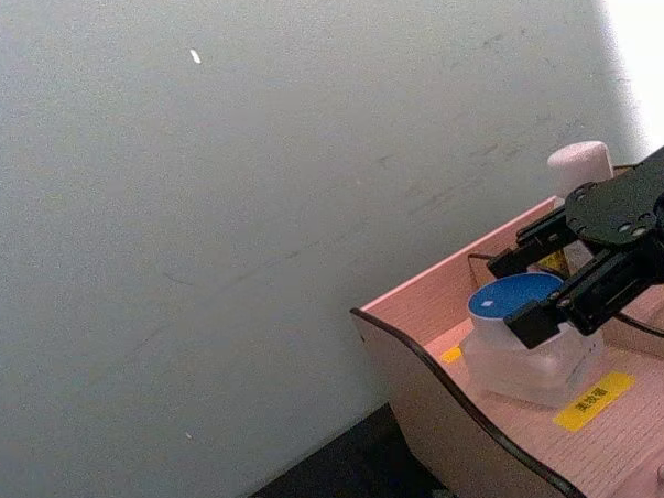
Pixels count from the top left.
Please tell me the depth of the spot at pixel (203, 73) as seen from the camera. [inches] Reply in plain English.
That's 15.4 inches.
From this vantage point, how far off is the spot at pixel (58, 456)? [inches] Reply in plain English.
Roughly 15.9 inches from the viewpoint.
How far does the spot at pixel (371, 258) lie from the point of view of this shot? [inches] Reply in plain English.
That's 18.7 inches.
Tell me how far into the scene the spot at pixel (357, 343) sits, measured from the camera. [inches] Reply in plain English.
Roughly 19.2 inches.
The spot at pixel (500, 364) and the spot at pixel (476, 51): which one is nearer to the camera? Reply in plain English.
I'd say the spot at pixel (500, 364).
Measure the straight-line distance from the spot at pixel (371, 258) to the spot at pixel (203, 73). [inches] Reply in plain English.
That's roughly 9.8 inches.
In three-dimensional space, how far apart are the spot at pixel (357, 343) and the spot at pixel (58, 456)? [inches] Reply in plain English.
They're about 12.0 inches apart.
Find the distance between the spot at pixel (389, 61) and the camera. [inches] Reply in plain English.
17.6 inches from the camera.
